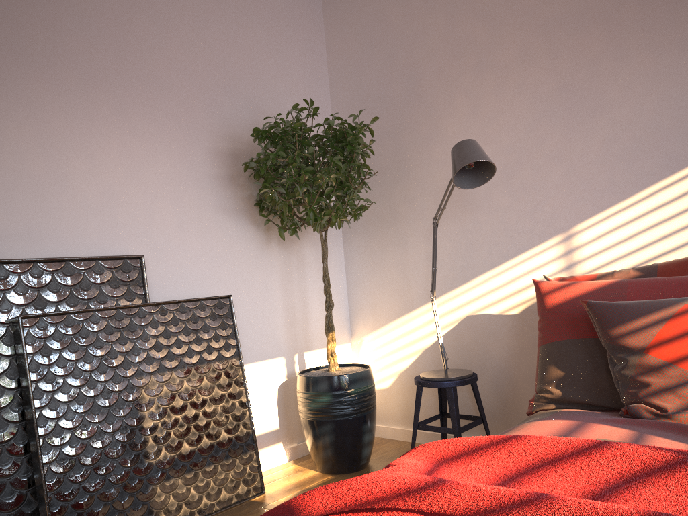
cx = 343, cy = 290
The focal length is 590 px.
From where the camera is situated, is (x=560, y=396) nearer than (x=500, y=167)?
Yes

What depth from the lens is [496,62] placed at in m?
3.13

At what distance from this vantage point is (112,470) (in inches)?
97.8

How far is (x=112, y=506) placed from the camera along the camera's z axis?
2458 mm

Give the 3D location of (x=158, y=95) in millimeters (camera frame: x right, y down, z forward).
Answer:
(-939, -989, 3008)

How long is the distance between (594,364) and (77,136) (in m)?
2.39

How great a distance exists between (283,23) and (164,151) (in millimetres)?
1268

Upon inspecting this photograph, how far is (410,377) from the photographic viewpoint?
3671 millimetres

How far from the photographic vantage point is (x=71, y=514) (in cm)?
234

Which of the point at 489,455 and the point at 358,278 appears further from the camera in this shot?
the point at 358,278

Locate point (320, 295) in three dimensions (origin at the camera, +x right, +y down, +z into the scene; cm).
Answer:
(-15, 3, 379)

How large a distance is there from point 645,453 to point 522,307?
6.39ft

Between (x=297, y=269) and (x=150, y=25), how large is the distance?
153 cm

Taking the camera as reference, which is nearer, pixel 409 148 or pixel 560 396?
pixel 560 396

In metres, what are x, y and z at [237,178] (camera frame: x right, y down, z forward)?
(-0.60, -0.63, 3.35)

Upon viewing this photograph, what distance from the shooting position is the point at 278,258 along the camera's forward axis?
3.54 m

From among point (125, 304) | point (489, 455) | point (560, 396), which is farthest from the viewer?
point (125, 304)

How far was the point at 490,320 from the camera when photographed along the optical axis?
129 inches

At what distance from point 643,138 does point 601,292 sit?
86 cm

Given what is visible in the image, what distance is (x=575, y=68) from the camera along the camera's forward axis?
286 centimetres

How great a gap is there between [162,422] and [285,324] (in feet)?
3.50

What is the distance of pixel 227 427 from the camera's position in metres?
2.92

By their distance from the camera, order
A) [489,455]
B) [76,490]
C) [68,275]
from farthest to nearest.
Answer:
1. [68,275]
2. [76,490]
3. [489,455]
